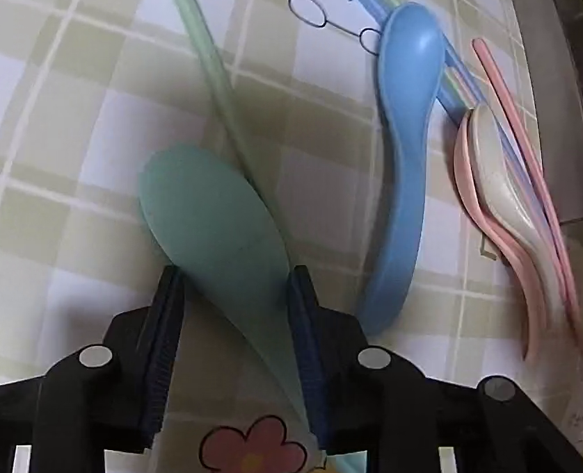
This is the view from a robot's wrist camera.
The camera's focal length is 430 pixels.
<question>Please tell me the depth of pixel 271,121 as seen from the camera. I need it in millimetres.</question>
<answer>155</answer>
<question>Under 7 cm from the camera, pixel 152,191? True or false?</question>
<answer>False.</answer>
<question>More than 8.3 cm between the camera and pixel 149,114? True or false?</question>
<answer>True.</answer>
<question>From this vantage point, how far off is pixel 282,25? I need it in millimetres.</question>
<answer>163</answer>
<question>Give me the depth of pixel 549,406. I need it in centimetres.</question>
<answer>23.8</answer>
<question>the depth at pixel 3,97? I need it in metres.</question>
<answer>0.109</answer>
